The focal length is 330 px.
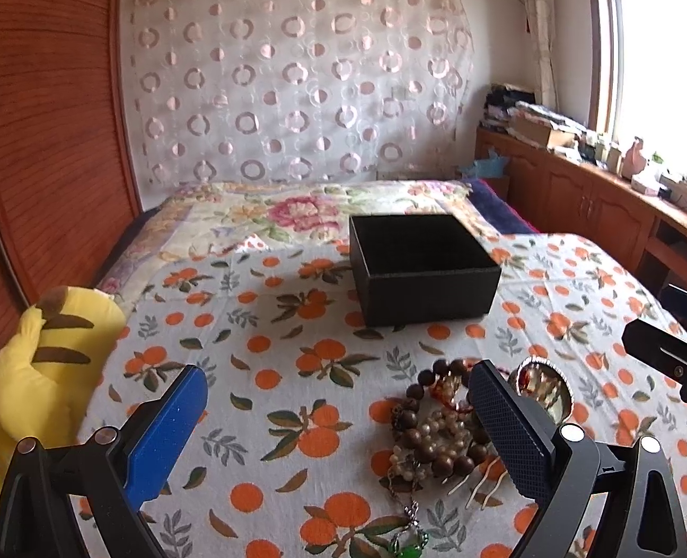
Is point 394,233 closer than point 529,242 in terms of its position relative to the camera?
Yes

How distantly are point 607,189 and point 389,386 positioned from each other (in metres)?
1.520

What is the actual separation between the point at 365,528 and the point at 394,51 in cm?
226.0

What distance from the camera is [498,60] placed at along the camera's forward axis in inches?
70.16

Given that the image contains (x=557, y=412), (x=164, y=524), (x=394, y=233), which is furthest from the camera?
(x=394, y=233)

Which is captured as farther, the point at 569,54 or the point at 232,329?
the point at 569,54

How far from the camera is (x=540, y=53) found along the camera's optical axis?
1464mm

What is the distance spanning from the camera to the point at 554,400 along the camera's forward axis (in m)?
0.195

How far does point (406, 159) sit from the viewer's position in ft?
6.978

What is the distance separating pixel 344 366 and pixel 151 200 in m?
2.286

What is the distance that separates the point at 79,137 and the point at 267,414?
3.435 feet

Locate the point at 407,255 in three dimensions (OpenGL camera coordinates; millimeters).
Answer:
(77, 28, -383)

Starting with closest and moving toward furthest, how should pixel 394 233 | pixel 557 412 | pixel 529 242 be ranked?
1. pixel 557 412
2. pixel 394 233
3. pixel 529 242

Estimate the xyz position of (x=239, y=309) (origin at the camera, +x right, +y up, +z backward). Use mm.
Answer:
(-105, -31, -318)

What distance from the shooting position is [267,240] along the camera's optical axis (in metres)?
1.019

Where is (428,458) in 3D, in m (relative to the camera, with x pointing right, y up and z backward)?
(0.053, -0.111, -0.175)

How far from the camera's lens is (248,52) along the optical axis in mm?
1597

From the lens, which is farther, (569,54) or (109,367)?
(569,54)

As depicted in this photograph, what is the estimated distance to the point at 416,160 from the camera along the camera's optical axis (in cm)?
213.1

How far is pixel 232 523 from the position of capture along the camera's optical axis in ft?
0.485

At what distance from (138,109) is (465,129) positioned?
7.473 ft

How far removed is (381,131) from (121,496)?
2248mm

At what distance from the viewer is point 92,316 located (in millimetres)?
409
